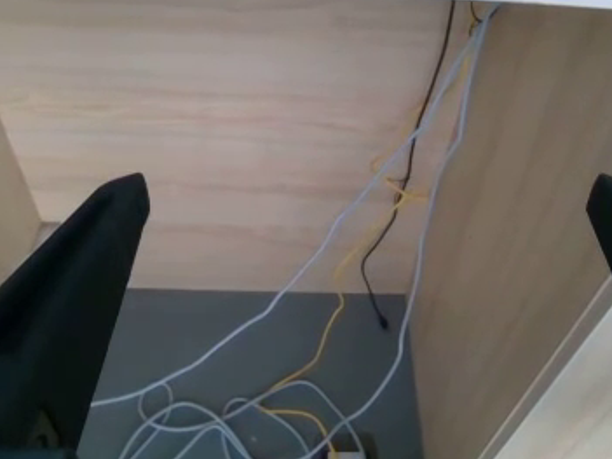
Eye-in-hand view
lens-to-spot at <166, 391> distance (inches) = 42.5
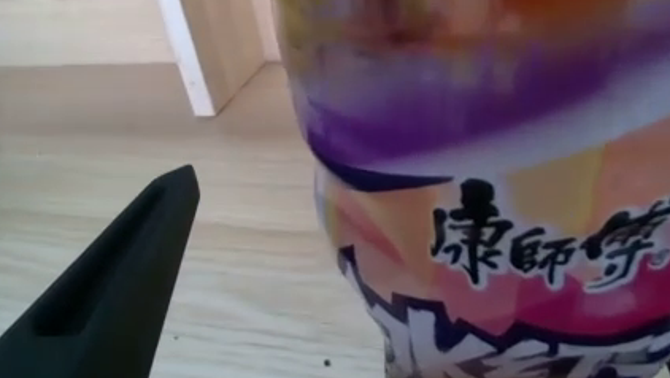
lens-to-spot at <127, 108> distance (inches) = 16.4
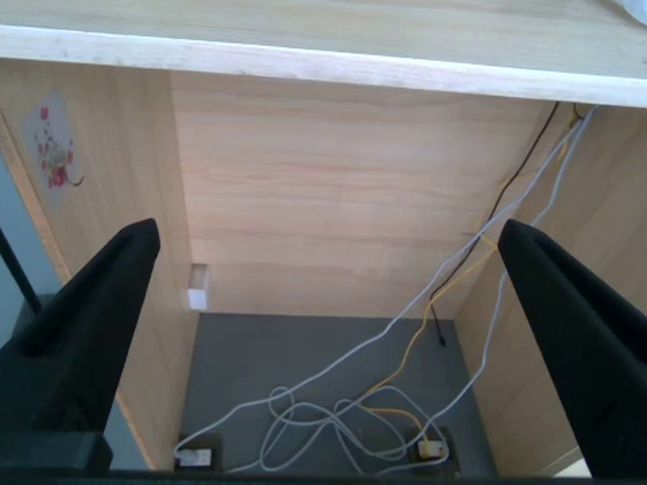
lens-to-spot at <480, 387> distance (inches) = 43.4
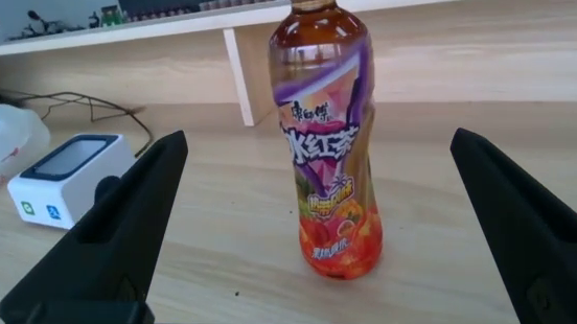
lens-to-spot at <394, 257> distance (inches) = 10.5
